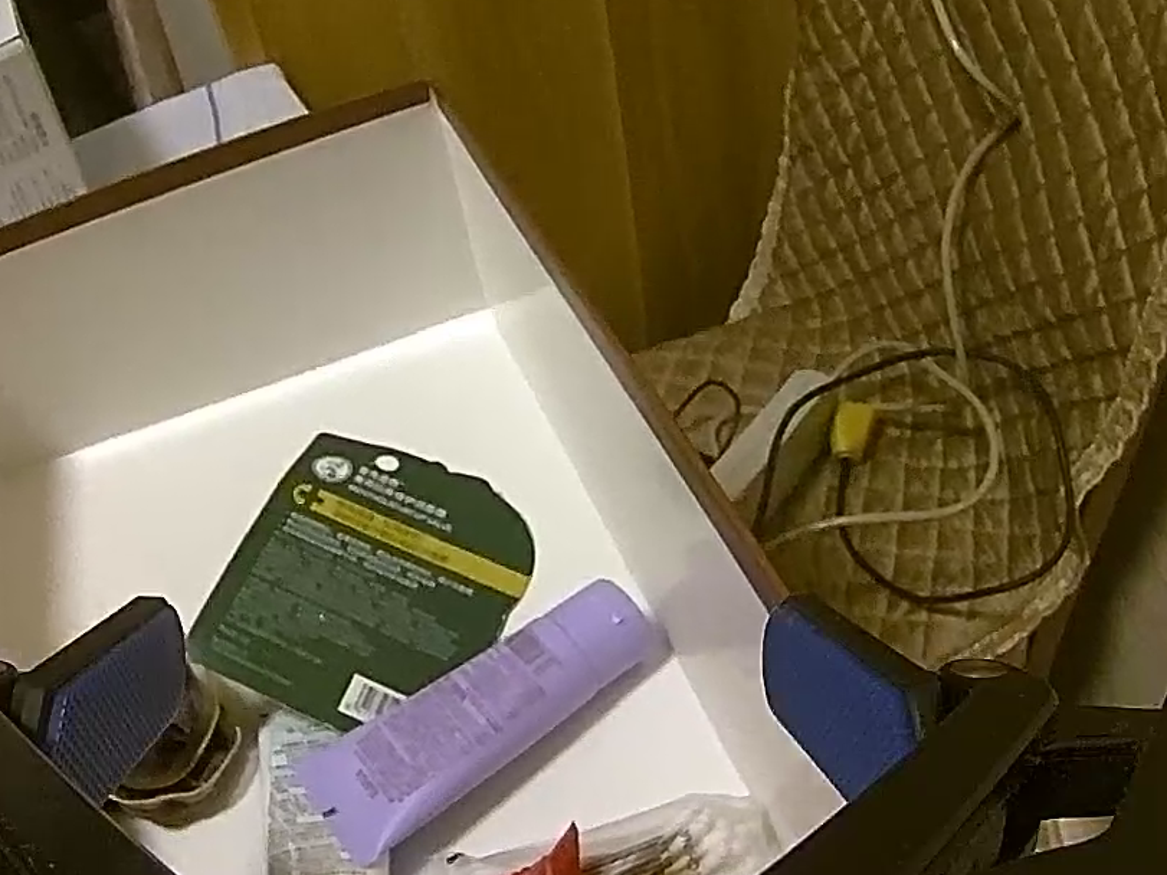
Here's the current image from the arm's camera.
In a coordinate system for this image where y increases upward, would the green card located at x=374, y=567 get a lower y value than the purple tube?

no

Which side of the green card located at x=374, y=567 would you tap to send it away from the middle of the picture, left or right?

right

